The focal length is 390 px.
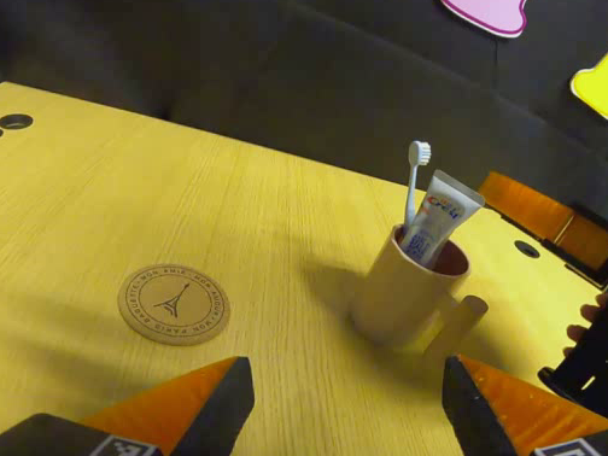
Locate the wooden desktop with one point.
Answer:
(6,234)

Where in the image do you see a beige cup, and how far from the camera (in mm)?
(403, 300), 287 mm

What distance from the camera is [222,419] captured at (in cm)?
11.5

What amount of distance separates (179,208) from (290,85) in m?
0.26

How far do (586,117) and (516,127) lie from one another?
152 mm

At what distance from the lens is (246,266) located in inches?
13.70

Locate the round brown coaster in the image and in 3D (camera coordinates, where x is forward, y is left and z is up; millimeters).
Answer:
(174,303), at (283, 101, -67)

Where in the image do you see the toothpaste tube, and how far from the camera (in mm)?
(438, 215), 271 mm

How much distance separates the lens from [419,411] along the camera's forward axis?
256mm

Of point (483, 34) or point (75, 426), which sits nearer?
point (75, 426)

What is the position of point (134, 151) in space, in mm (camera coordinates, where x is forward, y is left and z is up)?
(444, 215, 103)

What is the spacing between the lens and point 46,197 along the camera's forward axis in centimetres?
32.0

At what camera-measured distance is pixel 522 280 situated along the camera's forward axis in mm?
477

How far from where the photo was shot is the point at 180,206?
15.22 inches

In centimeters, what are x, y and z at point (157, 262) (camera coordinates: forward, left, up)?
(31.2, 12.5, -3.5)

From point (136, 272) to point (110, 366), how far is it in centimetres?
9.9

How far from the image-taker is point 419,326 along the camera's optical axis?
0.993ft

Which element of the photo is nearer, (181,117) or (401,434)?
(401,434)

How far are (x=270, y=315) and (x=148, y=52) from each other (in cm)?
42.6

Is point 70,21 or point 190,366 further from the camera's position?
point 70,21

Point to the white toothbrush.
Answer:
(415, 158)

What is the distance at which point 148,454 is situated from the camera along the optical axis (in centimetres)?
7.5
